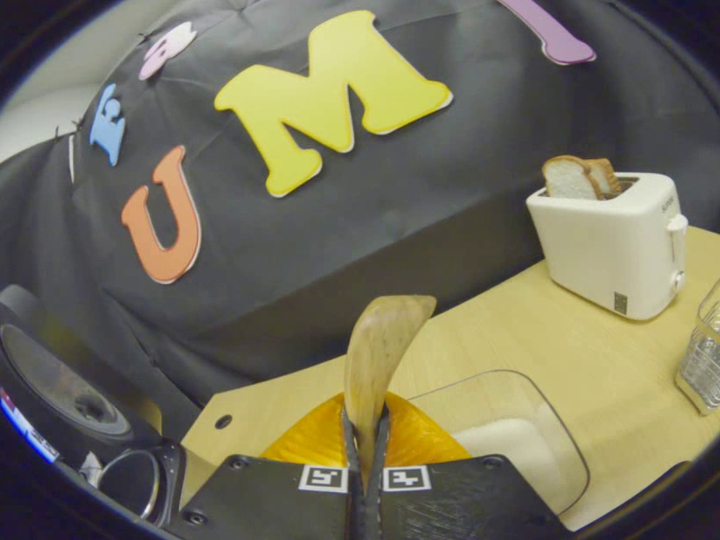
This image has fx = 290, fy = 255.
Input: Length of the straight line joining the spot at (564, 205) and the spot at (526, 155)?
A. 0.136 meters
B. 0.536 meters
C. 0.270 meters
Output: A
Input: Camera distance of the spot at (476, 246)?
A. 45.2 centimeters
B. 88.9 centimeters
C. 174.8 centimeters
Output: A
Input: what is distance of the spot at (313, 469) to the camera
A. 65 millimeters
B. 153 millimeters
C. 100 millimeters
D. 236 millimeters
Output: A
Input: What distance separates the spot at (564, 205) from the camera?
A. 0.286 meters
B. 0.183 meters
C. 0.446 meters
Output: A
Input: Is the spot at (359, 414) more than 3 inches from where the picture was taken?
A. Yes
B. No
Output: A
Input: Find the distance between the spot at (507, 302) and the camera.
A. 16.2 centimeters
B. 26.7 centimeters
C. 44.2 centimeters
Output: C
